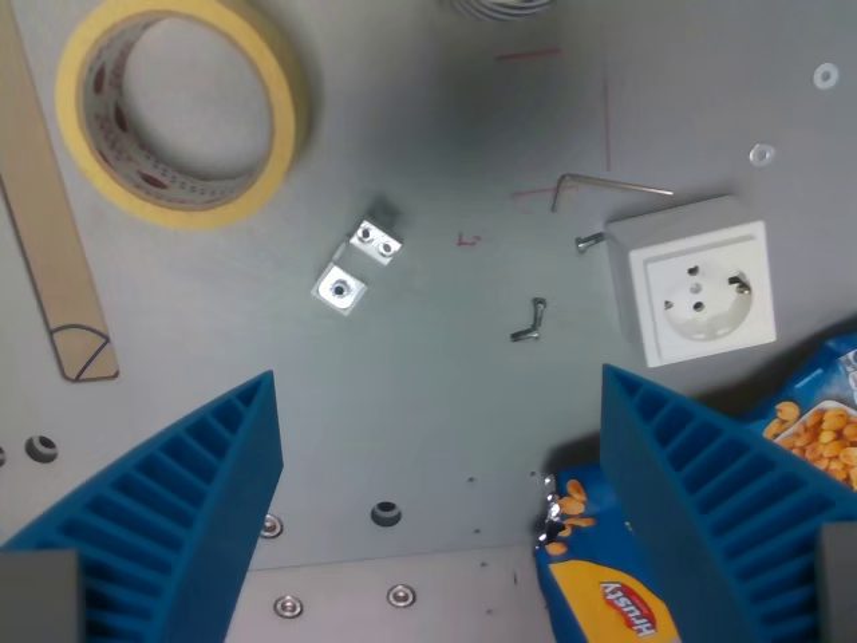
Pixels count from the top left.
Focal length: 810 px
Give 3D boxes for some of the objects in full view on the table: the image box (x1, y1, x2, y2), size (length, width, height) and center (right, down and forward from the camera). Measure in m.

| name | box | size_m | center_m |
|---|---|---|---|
| white power socket | [607, 197, 777, 367] | [0.065, 0.061, 0.052] | [0.124, -0.022, 0.396] |
| metal bracket | [312, 220, 403, 316] | [0.049, 0.022, 0.031] | [-0.035, -0.029, 0.403] |

